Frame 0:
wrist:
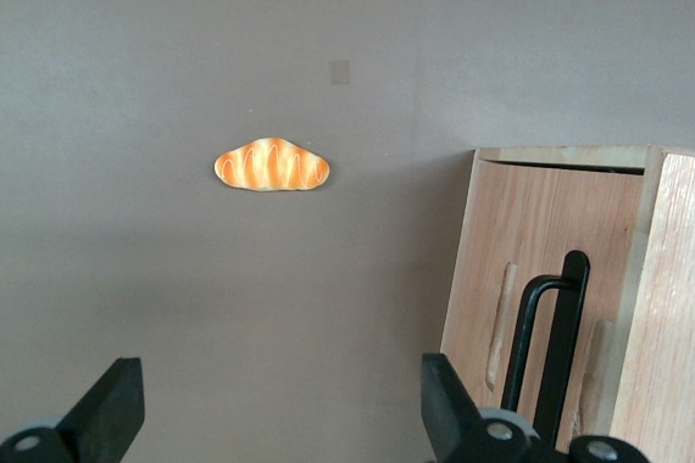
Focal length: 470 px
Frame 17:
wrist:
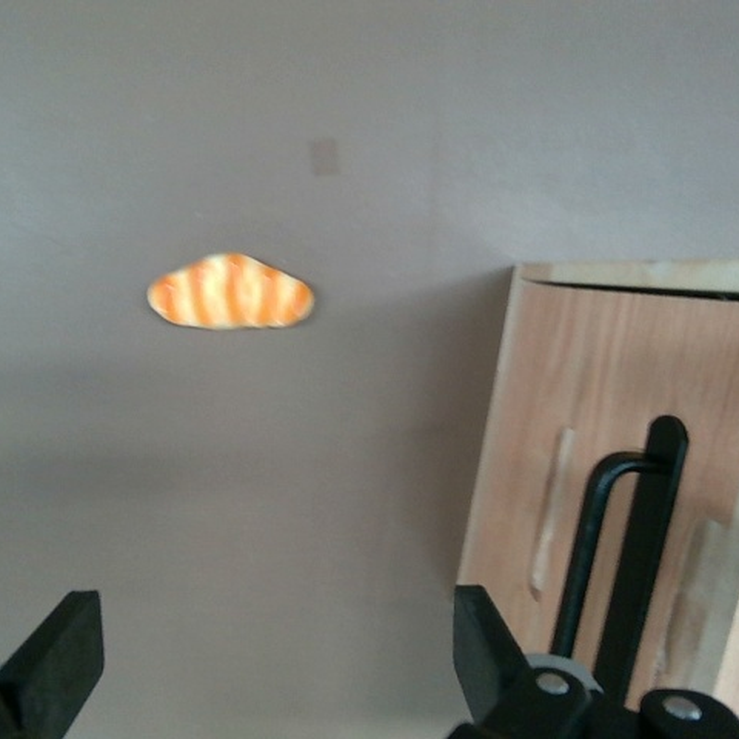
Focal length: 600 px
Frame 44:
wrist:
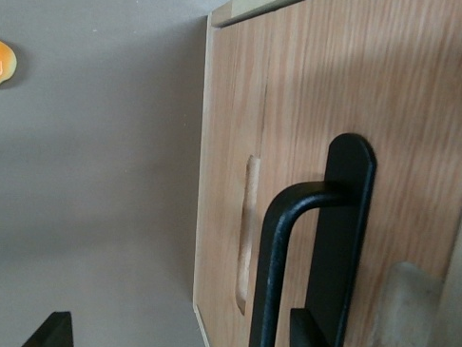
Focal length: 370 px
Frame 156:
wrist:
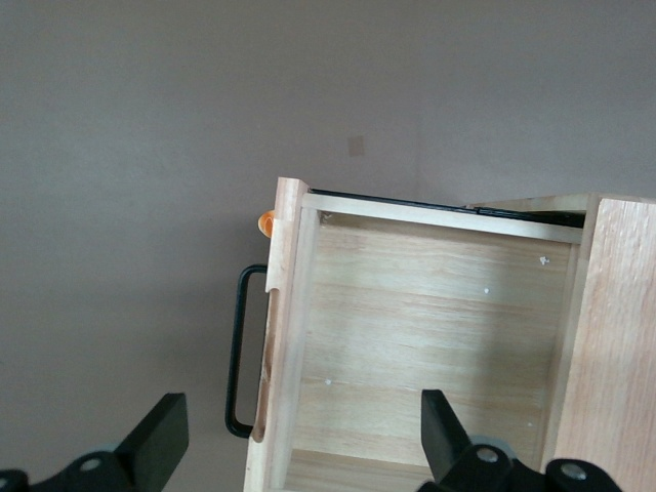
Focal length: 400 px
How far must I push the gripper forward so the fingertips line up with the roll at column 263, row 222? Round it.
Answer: 44 centimetres
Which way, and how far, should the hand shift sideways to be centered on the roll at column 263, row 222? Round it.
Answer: left 9 centimetres
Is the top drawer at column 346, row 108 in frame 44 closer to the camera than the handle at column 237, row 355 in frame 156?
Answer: yes
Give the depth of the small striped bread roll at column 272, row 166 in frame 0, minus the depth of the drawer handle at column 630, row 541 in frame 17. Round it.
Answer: 25 centimetres
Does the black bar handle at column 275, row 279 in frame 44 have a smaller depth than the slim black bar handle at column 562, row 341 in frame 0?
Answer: yes
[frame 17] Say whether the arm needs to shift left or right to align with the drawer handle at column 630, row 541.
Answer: right
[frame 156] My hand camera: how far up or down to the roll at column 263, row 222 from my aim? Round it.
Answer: up 2 centimetres
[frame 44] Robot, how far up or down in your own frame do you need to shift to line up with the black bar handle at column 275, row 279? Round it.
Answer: up 1 centimetre
